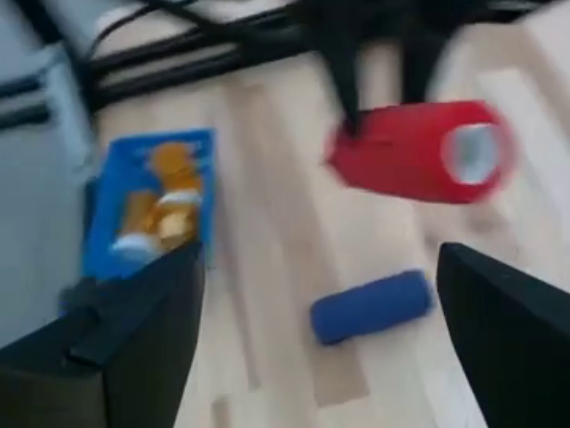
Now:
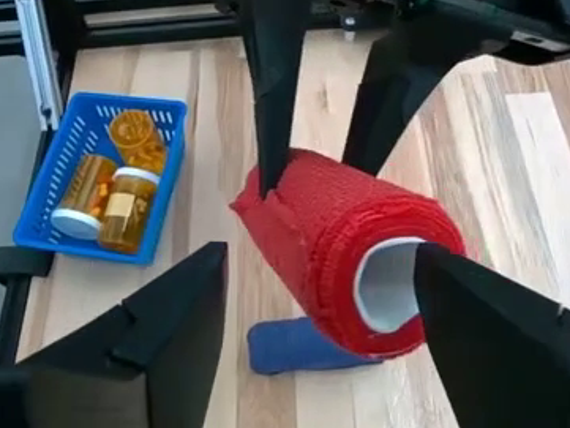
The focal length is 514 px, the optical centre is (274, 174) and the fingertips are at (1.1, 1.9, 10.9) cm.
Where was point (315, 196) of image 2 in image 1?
[396, 123]
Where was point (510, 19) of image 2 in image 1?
out of view
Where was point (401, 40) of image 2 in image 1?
[419, 19]
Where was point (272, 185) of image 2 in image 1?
[355, 134]
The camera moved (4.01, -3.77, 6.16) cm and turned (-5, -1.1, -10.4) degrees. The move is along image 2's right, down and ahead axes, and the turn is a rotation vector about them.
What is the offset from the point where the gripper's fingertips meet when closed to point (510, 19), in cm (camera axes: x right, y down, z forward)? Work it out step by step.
Match in image 1: out of view, so can't triangulate
Depth by eye ~ 16.7 cm
Right of the camera = (x - centre x) * depth / focal length = (510 - 274) * 16.7 / 514 = 7.7 cm
Down from the camera = (y - centre y) * depth / focal length = (19 - 174) * 16.7 / 514 = -5.0 cm
Offset = (right, down, depth) - fingertips = (7.7, -5.0, 16.7) - (1.1, 1.9, 10.9) = (6.6, -6.9, 5.8) cm
If I closed now, would that point be between the fingertips? no
